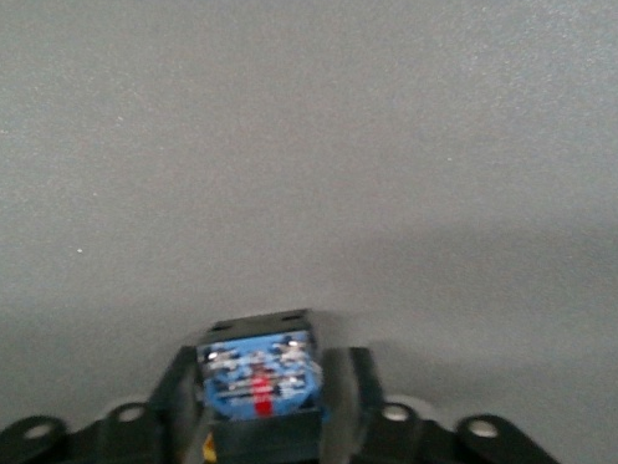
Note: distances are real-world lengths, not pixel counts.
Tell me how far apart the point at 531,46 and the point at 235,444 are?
161mm

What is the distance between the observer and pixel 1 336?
0.168 metres

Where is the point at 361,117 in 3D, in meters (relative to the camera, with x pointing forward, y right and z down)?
(0.164, 0.018, -0.039)

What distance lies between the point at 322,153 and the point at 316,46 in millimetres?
37

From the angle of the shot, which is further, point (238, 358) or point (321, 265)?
point (321, 265)

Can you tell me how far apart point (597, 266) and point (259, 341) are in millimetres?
119

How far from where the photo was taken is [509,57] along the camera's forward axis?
163 millimetres

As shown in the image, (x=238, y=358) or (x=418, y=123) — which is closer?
(x=238, y=358)

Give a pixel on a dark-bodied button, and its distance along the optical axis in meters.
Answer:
[260, 387], 0.142 meters

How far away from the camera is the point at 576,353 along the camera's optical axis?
6.73 inches

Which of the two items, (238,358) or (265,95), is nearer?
(238,358)

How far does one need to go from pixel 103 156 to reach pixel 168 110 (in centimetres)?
2.8

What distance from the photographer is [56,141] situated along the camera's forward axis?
163 millimetres

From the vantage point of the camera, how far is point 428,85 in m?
0.164

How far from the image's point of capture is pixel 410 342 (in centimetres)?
17.0

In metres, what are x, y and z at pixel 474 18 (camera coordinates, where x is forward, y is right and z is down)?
(0.162, 0.057, -0.073)

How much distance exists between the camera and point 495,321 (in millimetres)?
170

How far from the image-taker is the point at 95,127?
163 mm
